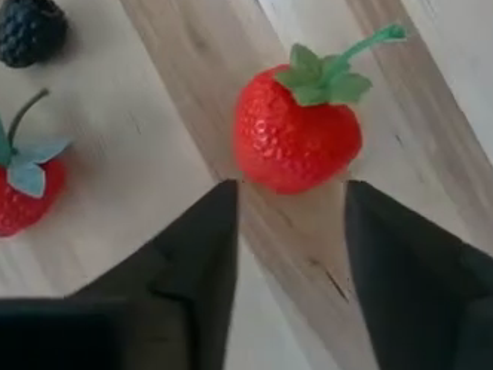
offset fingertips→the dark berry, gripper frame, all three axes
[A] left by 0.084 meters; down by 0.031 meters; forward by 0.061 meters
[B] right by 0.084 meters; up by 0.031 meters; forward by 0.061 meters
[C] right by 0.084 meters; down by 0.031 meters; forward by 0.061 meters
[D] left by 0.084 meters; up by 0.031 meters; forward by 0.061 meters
D
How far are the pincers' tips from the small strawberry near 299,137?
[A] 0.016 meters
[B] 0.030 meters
B
